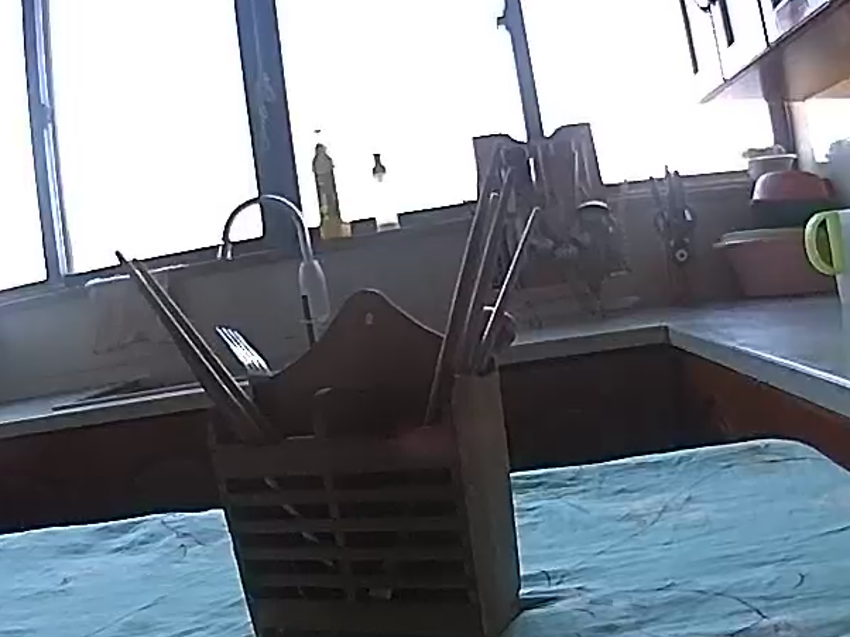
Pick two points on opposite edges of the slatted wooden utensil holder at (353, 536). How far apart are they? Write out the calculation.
Physical size ≈ 15.5 cm
Edges: (239, 568), (511, 503)
Size in the image = √((511 - 239)² + (568 - 503)²) = 280 px
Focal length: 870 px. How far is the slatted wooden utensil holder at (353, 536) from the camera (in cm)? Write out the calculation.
Depth = focal length · physical size / size in the image = 870 · 15.5 / 280 = 48.2 cm
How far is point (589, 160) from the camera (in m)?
1.867
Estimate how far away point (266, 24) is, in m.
2.102
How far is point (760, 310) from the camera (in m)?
1.490
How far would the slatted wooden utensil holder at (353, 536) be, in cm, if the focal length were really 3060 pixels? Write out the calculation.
Depth = focal length · physical size / size in the image = 3060 · 15.5 / 280 = 169.4 cm
